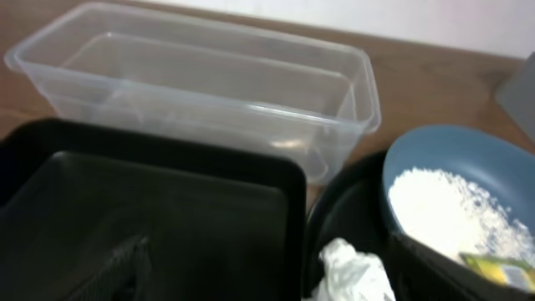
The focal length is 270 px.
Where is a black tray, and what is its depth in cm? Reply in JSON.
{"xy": [150, 208], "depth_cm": 25.4}
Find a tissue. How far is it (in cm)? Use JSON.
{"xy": [351, 272], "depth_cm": 21.3}
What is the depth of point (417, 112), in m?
0.401
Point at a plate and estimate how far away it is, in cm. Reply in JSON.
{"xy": [452, 155], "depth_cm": 31.0}
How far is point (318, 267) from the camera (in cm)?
23.2
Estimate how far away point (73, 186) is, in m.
0.259
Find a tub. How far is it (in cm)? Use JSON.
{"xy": [209, 75], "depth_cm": 35.4}
